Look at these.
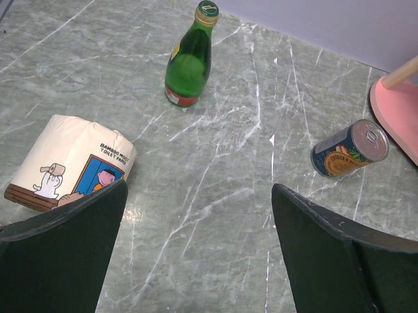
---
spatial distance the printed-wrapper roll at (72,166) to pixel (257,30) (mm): 499
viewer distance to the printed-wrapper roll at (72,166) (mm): 274
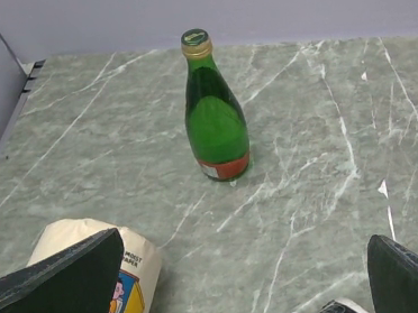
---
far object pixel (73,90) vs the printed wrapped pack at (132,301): pixel (73,90)
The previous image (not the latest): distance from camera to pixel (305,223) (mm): 97
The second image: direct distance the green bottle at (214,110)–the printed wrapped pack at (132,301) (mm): 202
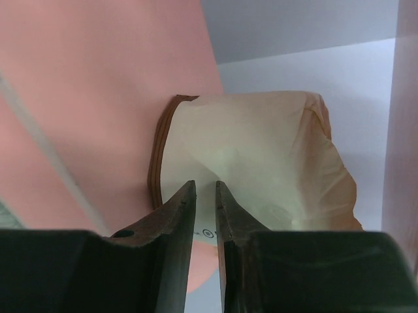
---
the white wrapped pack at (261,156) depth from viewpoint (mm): 149
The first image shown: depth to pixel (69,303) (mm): 91
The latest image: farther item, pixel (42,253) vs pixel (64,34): pixel (64,34)
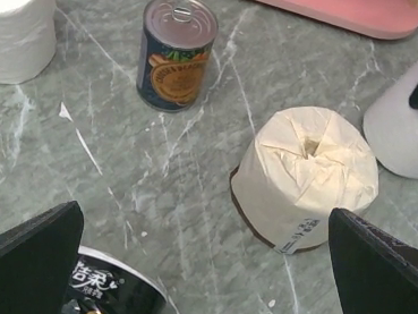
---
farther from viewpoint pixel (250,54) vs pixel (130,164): pixel (250,54)
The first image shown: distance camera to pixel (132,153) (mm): 328
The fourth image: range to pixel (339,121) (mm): 412
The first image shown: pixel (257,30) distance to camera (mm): 578
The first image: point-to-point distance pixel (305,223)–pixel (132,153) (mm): 269
